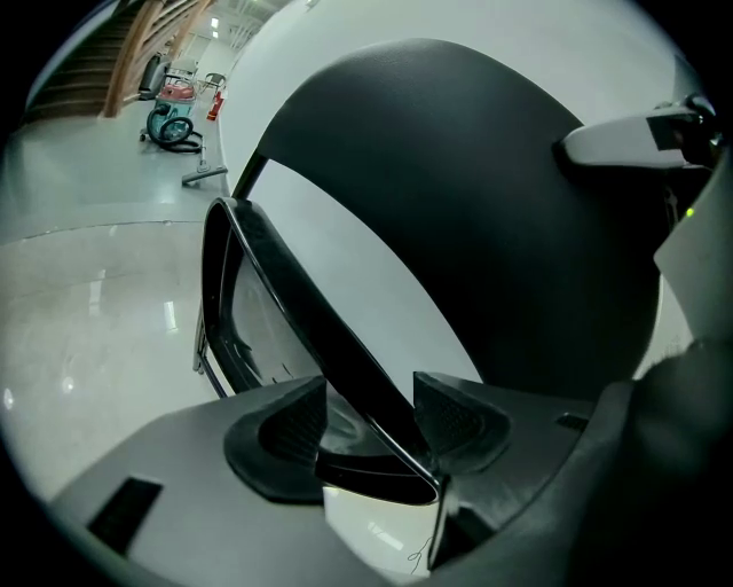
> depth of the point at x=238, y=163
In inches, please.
about 23.6 in
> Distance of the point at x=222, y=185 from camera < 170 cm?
yes
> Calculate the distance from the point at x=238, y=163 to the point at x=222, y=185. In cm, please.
about 21.3 cm
